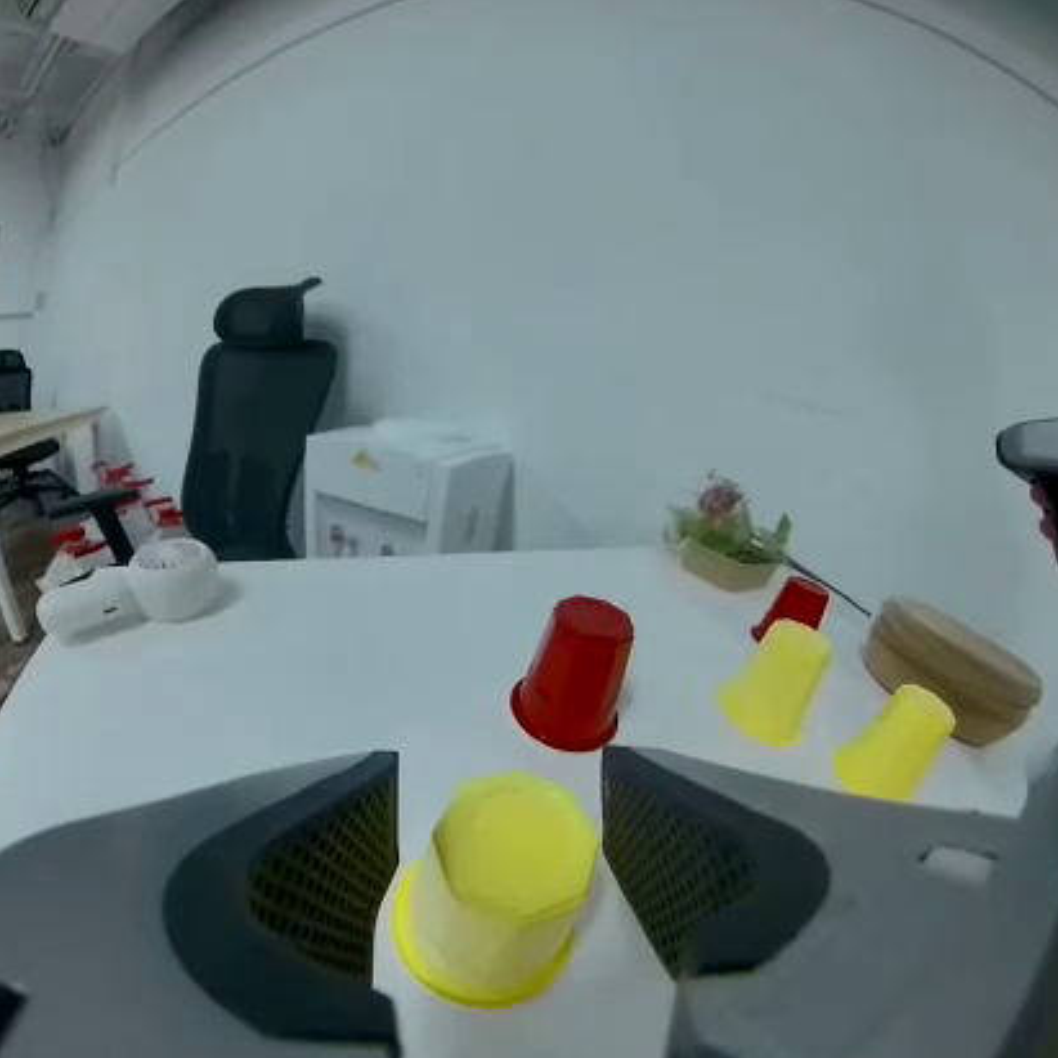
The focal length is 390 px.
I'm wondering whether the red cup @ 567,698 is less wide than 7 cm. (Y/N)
Y.

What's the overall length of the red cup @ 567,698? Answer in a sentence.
It comes to about 9.2 cm.

